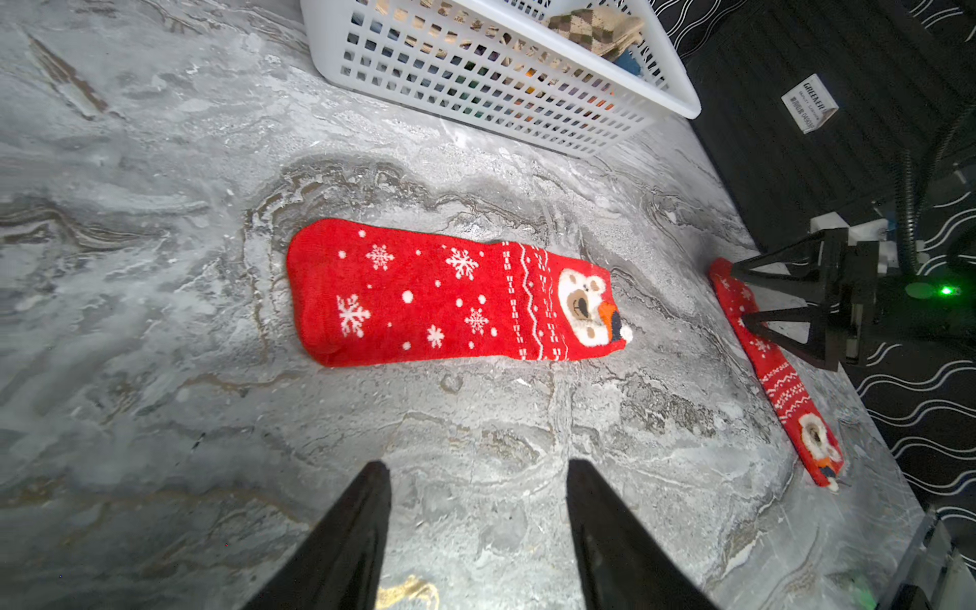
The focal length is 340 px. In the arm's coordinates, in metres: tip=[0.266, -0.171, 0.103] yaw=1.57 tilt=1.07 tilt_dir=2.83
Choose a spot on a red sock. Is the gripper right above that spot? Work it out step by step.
Red sock: pixel (398, 295)
Going straight down, the gripper lands at: (388, 490)
Gap right in the image ≈ -0.009 m, after correcting for the viewing angle (in raw pixels, the point is right of the landing spot)
Gap up in the image ≈ 0.096 m
Image right, in the arm's axes = (cos(yaw), sin(yaw)) = (cos(1.57), sin(1.57)) = (0.001, 1.000)
Image up, in the arm's axes = (-sin(yaw), cos(yaw)) = (-1.000, 0.001)
Move = gap right * image right + gap up * image up = -0.009 * (0.001, 1.000) + 0.096 * (-1.000, 0.001) = (-0.096, -0.009) m
Goal = tip + move = (0.266, -0.171) + (-0.096, -0.009) = (0.170, -0.180) m
Distance to move = sqrt((-0.096)^2 + (-0.009)^2) = 0.096 m
Lined up (within 0.02 m)? 0.096 >= 0.02, so no
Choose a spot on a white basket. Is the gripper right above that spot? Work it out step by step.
White basket: pixel (465, 60)
Going straight down, the gripper lands at: (388, 490)
Gap right in the image ≈ -0.002 m
Gap up in the image ≈ 0.231 m
Image right, in the arm's axes = (cos(yaw), sin(yaw)) = (cos(1.57), sin(1.57)) = (0.001, 1.000)
Image up, in the arm's axes = (-sin(yaw), cos(yaw)) = (-1.000, 0.001)
Move = gap right * image right + gap up * image up = -0.002 * (0.001, 1.000) + 0.231 * (-1.000, 0.001) = (-0.231, -0.002) m
Goal = tip + move = (0.266, -0.171) + (-0.231, -0.002) = (0.035, -0.173) m
Distance to move = sqrt((-0.231)^2 + (-0.002)^2) = 0.231 m
Lined up (within 0.02 m)? 0.231 >= 0.02, so no
